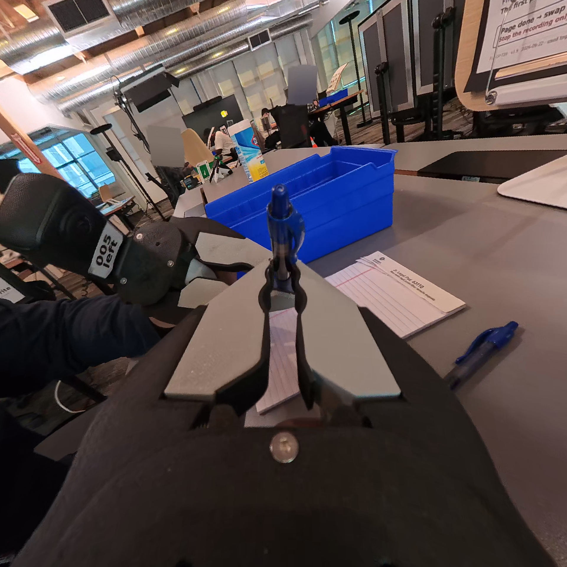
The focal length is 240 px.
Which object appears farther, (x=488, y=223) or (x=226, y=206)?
(x=226, y=206)

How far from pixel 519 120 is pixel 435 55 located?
1.587m

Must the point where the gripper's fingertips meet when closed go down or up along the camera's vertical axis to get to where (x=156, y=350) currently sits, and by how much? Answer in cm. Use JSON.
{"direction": "down", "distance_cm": 3.6}

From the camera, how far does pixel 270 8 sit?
479.0 centimetres

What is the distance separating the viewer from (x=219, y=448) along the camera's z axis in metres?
0.049

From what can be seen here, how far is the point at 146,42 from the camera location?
13.723ft

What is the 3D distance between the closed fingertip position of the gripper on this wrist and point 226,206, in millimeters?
369

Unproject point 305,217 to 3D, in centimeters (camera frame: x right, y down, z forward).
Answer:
(2.9, -8.7, 31.3)

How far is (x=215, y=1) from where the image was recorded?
4.366 m

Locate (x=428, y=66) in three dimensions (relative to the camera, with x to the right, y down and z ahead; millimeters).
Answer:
(429, -642, 703)

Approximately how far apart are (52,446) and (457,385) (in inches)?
26.61

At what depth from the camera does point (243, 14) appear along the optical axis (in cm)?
453.5

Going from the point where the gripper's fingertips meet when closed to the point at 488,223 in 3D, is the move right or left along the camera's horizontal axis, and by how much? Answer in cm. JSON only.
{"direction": "right", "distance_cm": 24.4}

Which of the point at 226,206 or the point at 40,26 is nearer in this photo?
the point at 226,206

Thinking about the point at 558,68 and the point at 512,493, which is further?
the point at 558,68

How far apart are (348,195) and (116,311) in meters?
0.354

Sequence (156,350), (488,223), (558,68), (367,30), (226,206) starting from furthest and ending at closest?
(367,30)
(226,206)
(488,223)
(558,68)
(156,350)

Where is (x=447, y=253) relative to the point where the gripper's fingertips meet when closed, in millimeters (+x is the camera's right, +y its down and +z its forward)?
(186, -19, 118)

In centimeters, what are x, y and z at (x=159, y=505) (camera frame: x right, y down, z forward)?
(-2.2, 3.9, 4.2)

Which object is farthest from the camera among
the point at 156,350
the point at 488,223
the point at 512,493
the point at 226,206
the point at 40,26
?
the point at 40,26

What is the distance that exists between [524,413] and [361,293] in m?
0.154

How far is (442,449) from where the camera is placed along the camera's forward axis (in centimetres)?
5.3

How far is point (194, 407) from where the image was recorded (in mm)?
61

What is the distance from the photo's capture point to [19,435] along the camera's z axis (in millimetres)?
293

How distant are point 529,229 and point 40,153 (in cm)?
574.9

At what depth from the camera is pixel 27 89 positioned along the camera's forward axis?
4.082 meters

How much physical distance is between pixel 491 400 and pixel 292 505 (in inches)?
6.91
